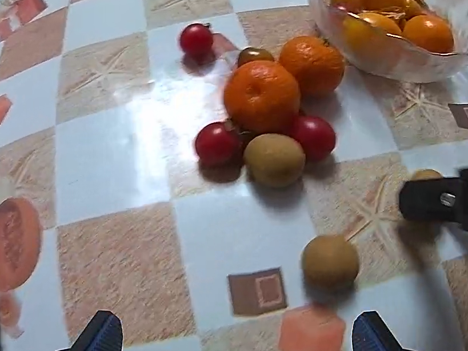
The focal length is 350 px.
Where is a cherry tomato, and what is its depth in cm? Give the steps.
Location: (314, 133)
Endpoints: (298, 114), (327, 155)
Apparent span = sqrt((327 - 298)**2 + (155 - 114)**2) = 50 px
Physical span ~ 2.4 cm
Depth = focal length * physical span / apparent span = 350 * 2.4 / 50 = 16.8 cm
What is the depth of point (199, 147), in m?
0.164
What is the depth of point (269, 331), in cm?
15.0
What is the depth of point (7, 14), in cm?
23.5
